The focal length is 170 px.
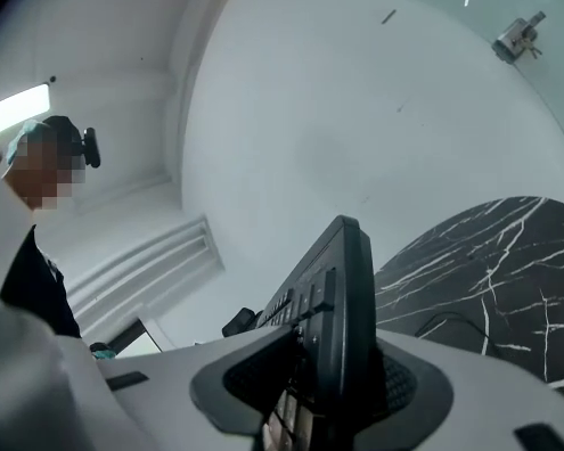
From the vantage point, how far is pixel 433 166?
0.454 meters

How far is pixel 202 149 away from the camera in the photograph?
131.5 cm

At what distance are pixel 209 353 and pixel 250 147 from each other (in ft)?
3.514

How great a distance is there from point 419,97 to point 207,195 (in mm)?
1556

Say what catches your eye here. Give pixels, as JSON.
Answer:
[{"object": "keyboard", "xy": [337, 331]}, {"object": "table", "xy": [521, 275]}]

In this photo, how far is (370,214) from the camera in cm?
68.1

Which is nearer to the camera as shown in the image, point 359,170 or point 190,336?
point 359,170

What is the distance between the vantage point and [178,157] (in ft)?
6.131

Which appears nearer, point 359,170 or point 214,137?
point 359,170

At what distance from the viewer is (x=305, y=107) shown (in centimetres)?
70.0

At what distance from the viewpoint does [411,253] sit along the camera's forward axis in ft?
1.674

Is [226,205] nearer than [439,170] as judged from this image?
No

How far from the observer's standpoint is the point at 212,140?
1.193 meters

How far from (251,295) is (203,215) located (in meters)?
0.937

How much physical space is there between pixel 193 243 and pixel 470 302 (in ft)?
6.744

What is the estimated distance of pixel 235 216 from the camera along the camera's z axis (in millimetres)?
1346

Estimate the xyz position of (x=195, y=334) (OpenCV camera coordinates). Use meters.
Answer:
(-0.839, 0.966, 1.376)

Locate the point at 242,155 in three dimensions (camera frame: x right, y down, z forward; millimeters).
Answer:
(-254, -433, 1059)
